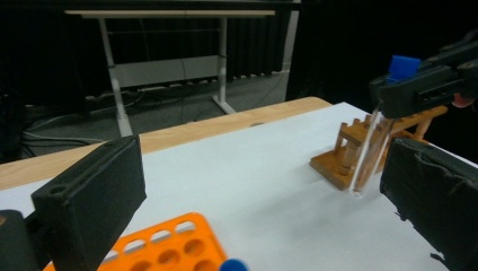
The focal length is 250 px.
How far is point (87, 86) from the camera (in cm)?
191.7
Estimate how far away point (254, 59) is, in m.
2.509
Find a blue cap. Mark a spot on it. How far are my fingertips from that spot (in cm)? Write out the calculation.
Where the fingertips would meet: at (259, 152), depth ~ 11.4 cm
Blue cap: at (404, 64), depth ~ 16.0 cm
Forward = object depth - fingertip depth = 16.0 - 11.4 = 4.6 cm
Right of the fingertips ~ 9.9 cm
Down from the fingertips ~ -5.4 cm
Straight-line distance = sqrt(forward**2 + right**2 + down**2) = sqrt(4.6**2 + 9.9**2 + (-5.4)**2) = 12.2 cm
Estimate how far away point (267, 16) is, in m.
2.347
